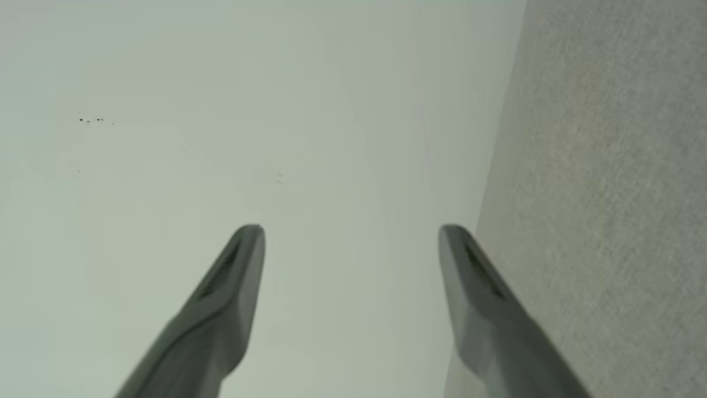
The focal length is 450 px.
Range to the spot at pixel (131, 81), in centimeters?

It's roughly 59.3 centimeters from the lens.

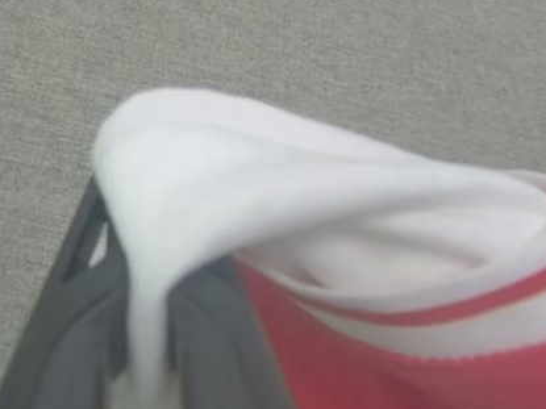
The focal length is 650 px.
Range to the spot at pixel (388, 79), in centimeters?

It's roughly 25.6 centimeters from the lens.

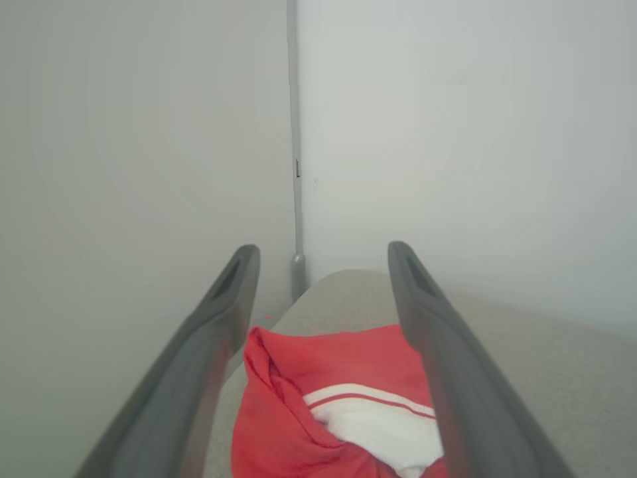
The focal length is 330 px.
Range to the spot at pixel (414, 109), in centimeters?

It's roughly 56.5 centimeters from the lens.

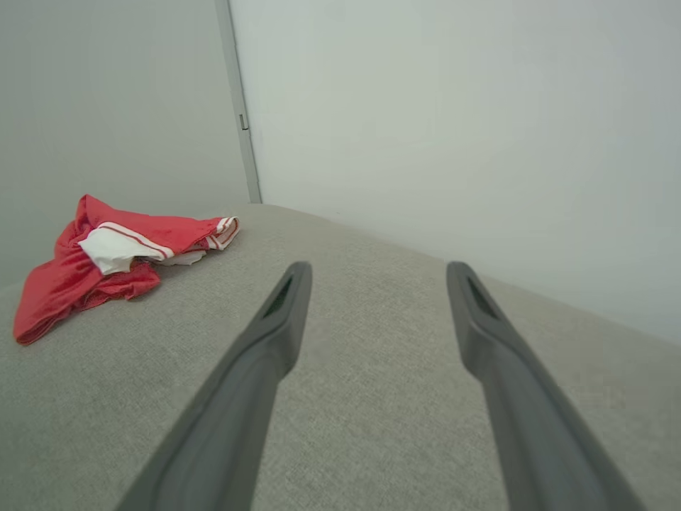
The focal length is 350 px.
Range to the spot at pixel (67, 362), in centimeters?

It's roughly 31.9 centimeters from the lens.

